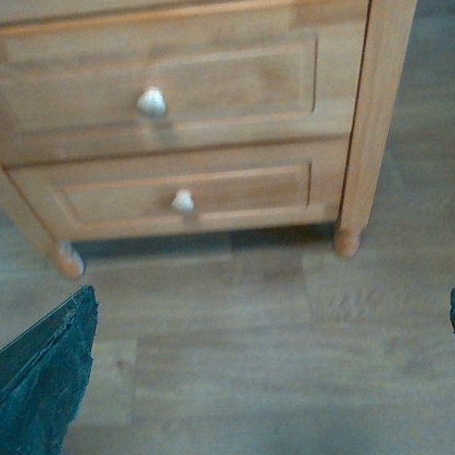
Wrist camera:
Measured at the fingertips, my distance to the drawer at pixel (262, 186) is 41.1 centimeters.
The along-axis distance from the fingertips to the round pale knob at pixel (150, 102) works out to 30.5 centimeters.
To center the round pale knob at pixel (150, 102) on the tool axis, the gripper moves 8.1 centimeters to the left and 5.0 centimeters down.
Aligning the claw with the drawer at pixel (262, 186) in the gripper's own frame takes 2.8 centimeters to the right and 17.2 centimeters down.
